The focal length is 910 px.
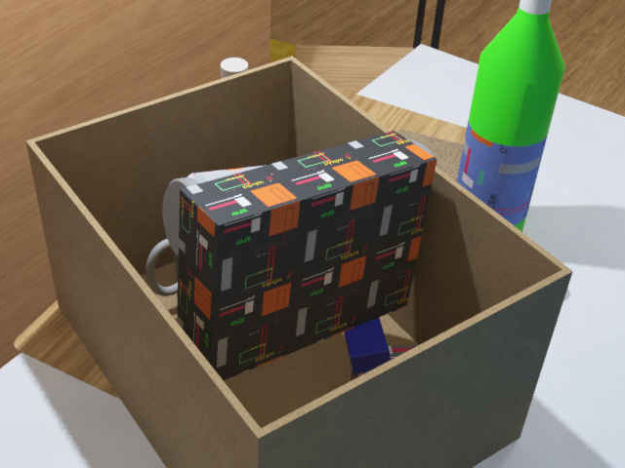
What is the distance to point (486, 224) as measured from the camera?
31.29 inches

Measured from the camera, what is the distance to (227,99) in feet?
3.11

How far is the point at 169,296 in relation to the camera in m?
1.00

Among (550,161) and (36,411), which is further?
(550,161)

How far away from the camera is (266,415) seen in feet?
2.89

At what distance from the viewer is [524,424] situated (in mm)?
892

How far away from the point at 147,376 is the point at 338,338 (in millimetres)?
252

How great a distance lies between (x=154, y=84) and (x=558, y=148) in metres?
0.62

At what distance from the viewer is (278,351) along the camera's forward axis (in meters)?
0.81

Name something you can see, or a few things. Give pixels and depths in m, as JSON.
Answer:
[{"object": "bottle", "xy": [512, 112], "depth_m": 0.953}, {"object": "box", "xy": [300, 249], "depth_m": 0.756}, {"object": "block", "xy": [367, 346], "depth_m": 0.843}]

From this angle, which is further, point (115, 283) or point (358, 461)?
point (115, 283)

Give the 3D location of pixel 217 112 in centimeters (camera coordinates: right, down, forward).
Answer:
(-10.0, -12.7, 94.9)

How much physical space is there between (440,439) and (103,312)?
321mm

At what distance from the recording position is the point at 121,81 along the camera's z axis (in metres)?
1.36

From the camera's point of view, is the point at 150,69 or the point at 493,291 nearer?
the point at 493,291

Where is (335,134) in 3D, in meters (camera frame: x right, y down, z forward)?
(0.024, -0.104, 0.948)

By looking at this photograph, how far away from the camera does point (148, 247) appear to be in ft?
3.29

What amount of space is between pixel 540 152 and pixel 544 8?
16.7 cm
